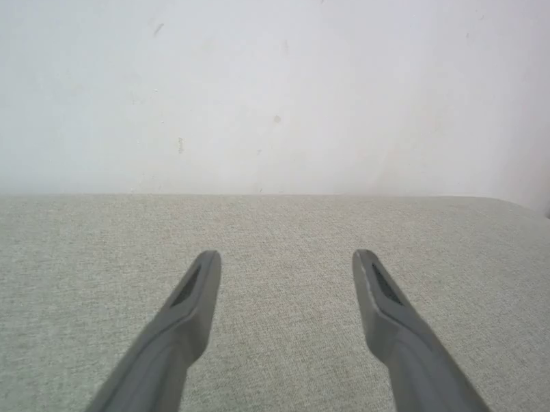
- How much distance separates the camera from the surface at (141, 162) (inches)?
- about 16.8 inches
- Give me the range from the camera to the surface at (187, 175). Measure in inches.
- about 18.1 inches
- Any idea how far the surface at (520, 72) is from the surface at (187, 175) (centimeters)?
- about 59.5 centimeters
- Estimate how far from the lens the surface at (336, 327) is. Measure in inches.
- about 7.9 inches
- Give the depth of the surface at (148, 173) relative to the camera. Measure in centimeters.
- about 43.8 centimeters
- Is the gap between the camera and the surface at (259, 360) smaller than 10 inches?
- yes
